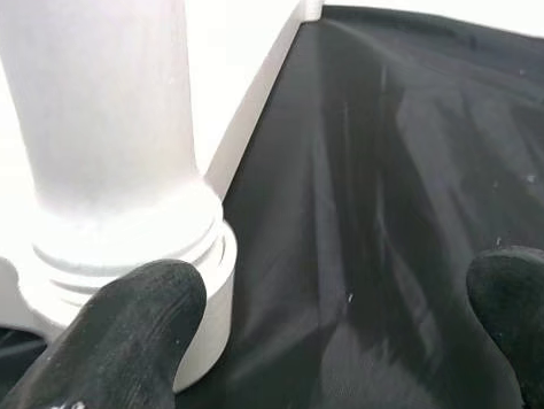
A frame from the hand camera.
Pixel (386,218) appears at a camera distance of 8.3 inches.
Relative to the camera, pixel (147,313) sits at a depth of 2.9 inches.
Pixel (96,201) is at a depth of 4.0 inches.
